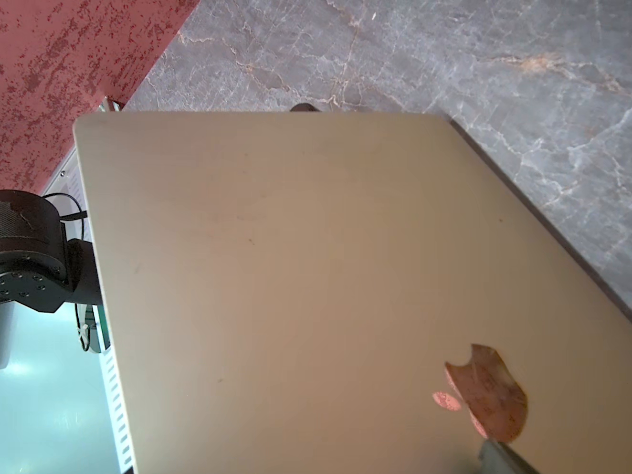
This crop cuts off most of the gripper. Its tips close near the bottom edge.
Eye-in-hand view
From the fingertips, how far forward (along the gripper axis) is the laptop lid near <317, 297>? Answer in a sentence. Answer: Projected onto the approach axis, the distance from the fingertips to the laptop lid near <317, 297> comes to 1.4 in.
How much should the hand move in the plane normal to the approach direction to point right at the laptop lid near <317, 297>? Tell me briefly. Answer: Go 0.1 in to the left and 1.3 in up.
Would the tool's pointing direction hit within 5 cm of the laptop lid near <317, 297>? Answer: Yes
